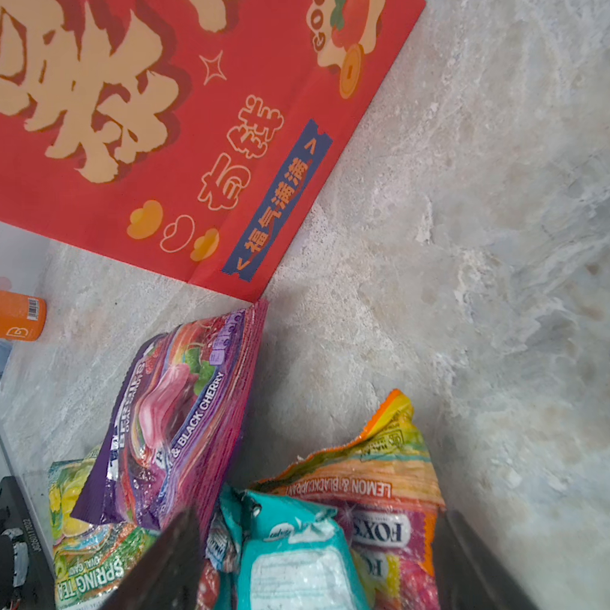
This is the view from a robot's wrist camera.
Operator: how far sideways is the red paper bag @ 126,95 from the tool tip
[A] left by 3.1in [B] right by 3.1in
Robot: [A] left by 3.1in
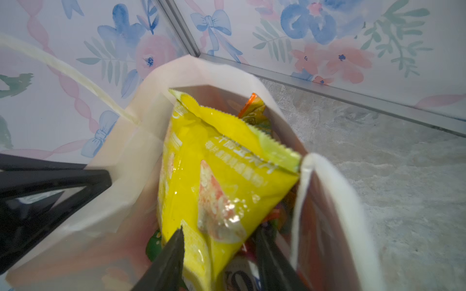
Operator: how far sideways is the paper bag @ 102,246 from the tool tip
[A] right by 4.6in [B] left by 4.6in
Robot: [B] left by 4.6in
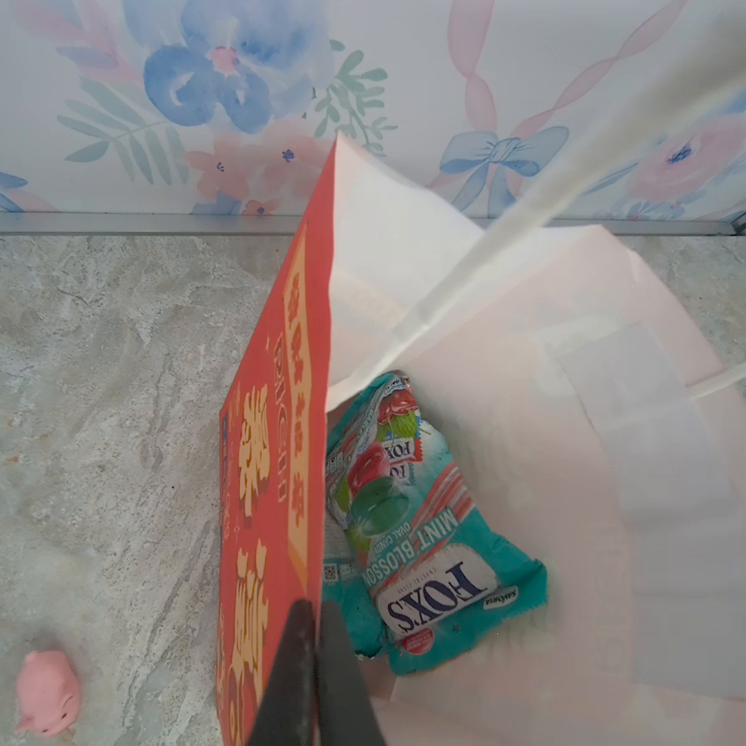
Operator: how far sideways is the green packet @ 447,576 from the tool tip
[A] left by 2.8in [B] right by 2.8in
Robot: [B] right by 2.8in
